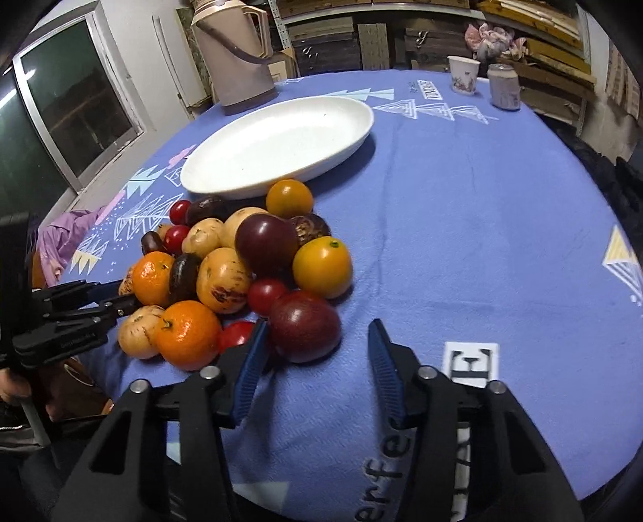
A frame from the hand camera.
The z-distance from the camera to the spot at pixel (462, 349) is 12 centimeters.
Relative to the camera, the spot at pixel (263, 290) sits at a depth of 15 centimeters.
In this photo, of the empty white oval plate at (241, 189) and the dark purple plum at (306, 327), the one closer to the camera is the dark purple plum.
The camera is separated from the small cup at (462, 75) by 33 centimeters.
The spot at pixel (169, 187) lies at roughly 34 centimeters from the camera.
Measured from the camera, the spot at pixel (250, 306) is 15 centimeters away.
